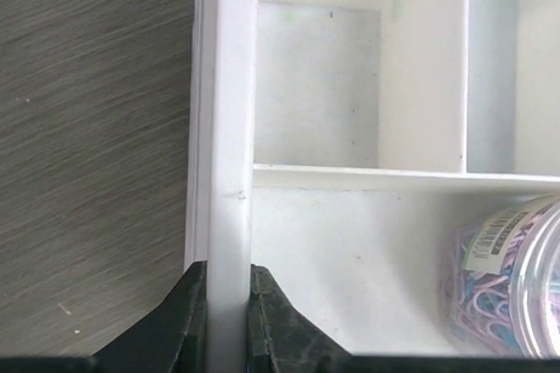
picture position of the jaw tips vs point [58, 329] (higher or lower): Higher.
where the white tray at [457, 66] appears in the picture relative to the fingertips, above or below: Above.
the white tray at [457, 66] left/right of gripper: Right.
